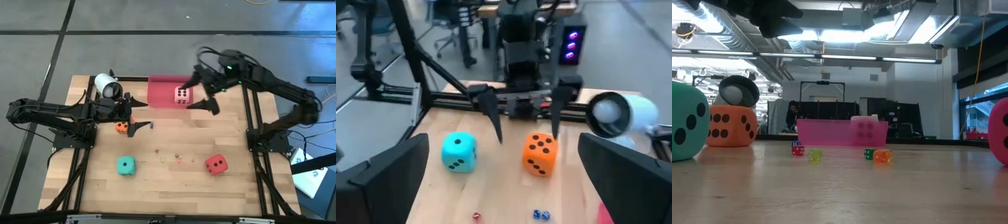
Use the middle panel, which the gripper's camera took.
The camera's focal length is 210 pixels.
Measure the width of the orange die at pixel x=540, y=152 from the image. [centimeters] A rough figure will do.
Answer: 8 centimeters.
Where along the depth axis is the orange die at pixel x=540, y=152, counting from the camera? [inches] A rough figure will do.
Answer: 19 inches.
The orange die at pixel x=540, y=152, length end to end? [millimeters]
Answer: 110 millimeters.
